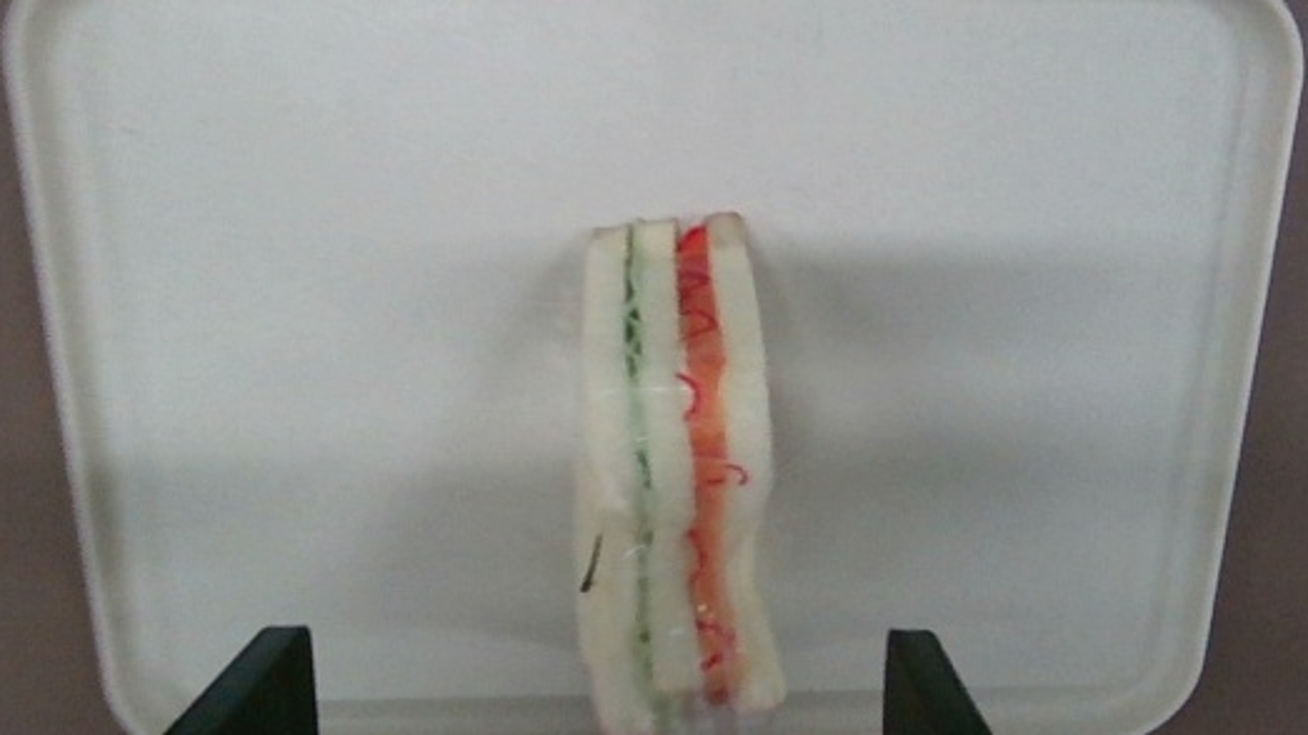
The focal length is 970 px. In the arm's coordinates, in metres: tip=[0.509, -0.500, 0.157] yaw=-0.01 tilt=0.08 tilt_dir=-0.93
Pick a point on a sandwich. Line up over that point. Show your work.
Sandwich: at (674, 493)
Spot straight below the gripper: (613, 458)
Gap right in the image ≈ 0.015 m
Gap up in the image ≈ -0.008 m
Image right, in the arm's axes = (cos(yaw), sin(yaw)) = (cos(-0.01), sin(-0.01)) = (1.000, -0.010)
Image up, in the arm's axes = (-sin(yaw), cos(yaw)) = (0.010, 1.000)
Move = gap right × image right + gap up × image up = 0.015 × (1.000, -0.010) + (-0.008) × (0.010, 1.000) = (0.015, -0.008) m
New position = tip + move = (0.509, -0.500) + (0.015, -0.008) = (0.524, -0.508) m
Length of the move = √(0.015² + (-0.008)²) = 0.017 m
Lined up already (within 0.02 m)? 0.017 < 0.02, so yes
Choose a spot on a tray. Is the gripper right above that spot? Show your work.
Tray: at (248, 221)
Spot straight below the gripper: (613, 458)
Gap right in the image ≈ -0.111 m
Gap up in the image ≈ 0.056 m
Image right, in the arm's axes = (cos(yaw), sin(yaw)) = (cos(-0.01), sin(-0.01)) = (1.000, -0.010)
Image up, in the arm's axes = (-sin(yaw), cos(yaw)) = (0.010, 1.000)
Move = gap right × image right + gap up × image up = -0.111 × (1.000, -0.010) + 0.056 × (0.010, 1.000) = (-0.110, 0.057) m
New position = tip + move = (0.509, -0.500) + (-0.110, 0.057) = (0.399, -0.443) m
Length of the move = √((-0.110)² + 0.057²) = 0.124 m
Lined up (within 0.02 m)? 0.124 ≥ 0.02, so no
